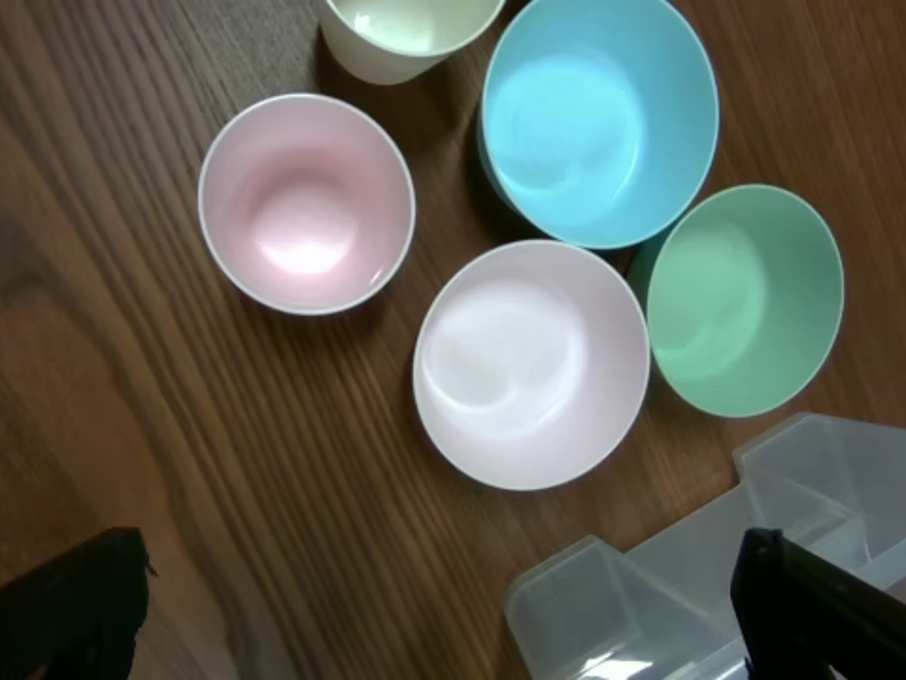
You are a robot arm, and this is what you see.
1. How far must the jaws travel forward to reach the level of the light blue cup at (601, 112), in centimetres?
around 27.4 centimetres
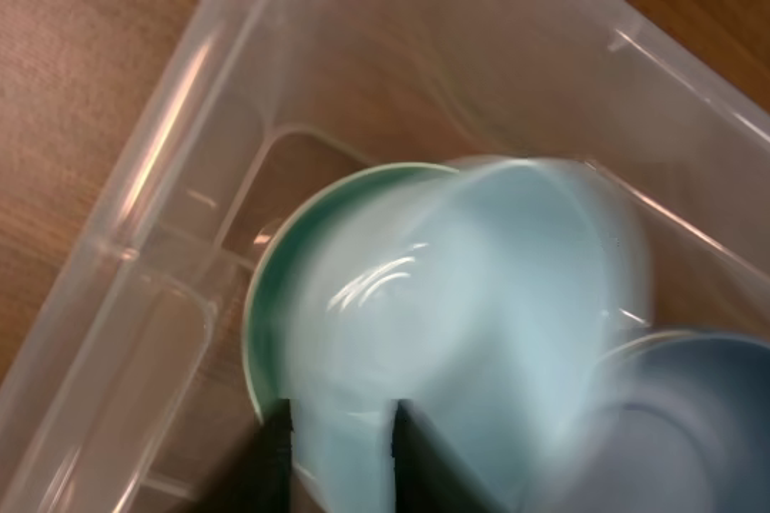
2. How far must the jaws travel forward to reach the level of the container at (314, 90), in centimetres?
around 15.7 centimetres
